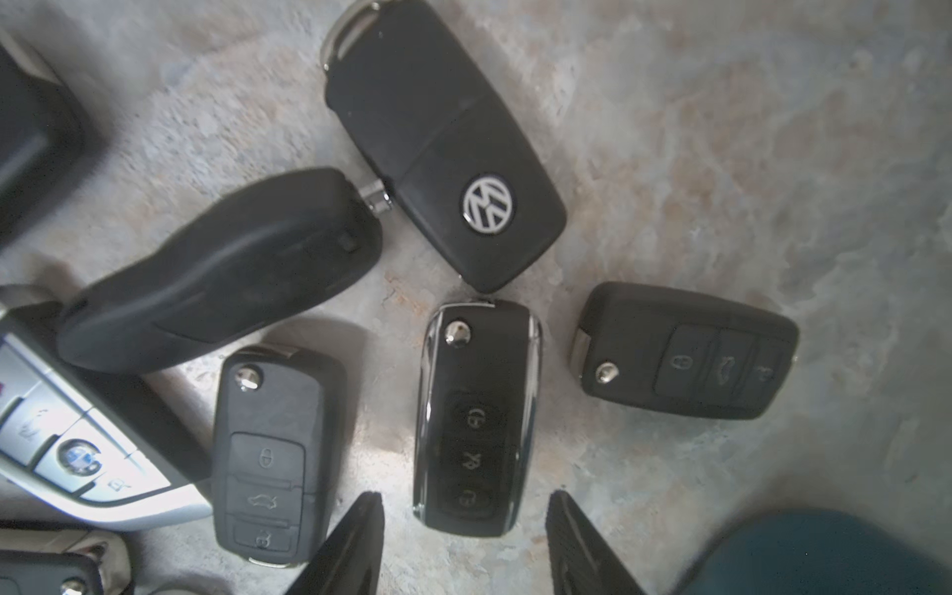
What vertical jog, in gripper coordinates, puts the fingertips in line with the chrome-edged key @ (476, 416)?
0.02 m up
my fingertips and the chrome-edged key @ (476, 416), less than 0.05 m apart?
yes
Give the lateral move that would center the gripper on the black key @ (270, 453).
0.05 m to the left
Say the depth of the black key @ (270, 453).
0.09 m
